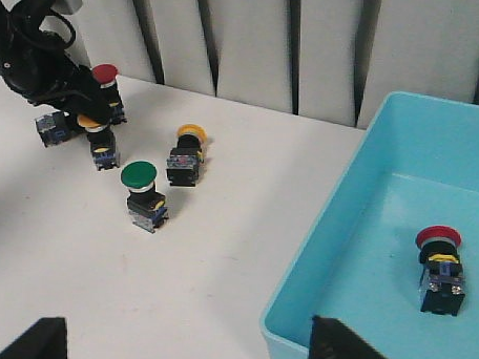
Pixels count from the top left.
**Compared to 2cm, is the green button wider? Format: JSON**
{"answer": true}

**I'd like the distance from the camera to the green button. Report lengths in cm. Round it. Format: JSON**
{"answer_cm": 54}

